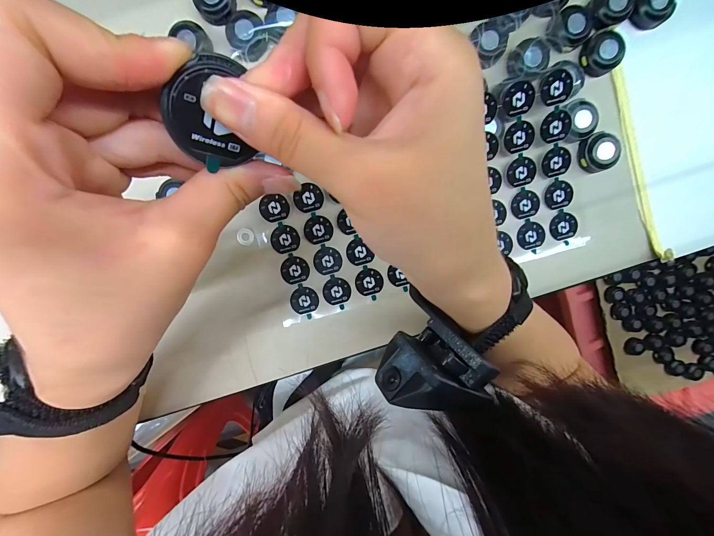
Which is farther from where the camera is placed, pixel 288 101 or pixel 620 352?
pixel 620 352

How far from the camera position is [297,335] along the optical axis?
0.870ft

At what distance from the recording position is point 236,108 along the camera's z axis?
0.276ft

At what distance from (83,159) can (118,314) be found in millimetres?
44

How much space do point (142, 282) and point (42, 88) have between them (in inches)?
1.91

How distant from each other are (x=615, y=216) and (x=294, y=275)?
11.11 inches

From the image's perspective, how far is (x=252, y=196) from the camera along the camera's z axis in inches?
4.28

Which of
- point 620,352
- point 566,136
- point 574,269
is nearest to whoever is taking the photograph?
point 566,136

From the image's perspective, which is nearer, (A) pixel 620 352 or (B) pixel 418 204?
(B) pixel 418 204

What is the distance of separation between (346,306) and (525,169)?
18.7 cm

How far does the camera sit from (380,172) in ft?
0.280

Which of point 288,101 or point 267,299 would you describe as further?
point 267,299

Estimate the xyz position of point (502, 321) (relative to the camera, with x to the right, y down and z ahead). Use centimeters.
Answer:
(6.8, 2.5, 14.2)

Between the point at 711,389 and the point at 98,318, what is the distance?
86.7cm

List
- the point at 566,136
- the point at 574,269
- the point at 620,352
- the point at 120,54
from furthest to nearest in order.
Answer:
the point at 620,352
the point at 574,269
the point at 566,136
the point at 120,54

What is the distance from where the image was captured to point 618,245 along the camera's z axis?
0.265 meters

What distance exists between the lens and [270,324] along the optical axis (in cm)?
26.6

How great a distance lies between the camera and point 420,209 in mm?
89

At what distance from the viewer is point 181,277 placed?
97 millimetres

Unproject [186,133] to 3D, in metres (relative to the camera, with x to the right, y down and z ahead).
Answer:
(-0.050, -0.040, 0.090)

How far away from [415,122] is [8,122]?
9.0 cm

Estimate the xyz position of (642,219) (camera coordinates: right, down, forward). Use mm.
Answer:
(246, -41, 261)

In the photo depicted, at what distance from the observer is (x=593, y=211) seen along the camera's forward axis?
0.857 ft
